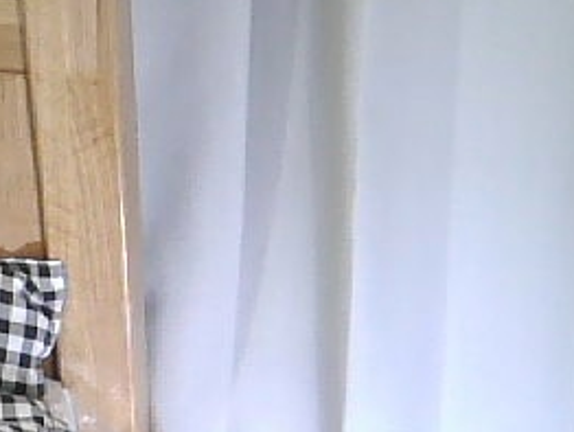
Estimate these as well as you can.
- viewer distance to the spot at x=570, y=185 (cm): 88.6
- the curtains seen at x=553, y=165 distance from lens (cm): 88.3
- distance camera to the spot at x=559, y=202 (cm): 89.3
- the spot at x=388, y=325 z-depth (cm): 91.0
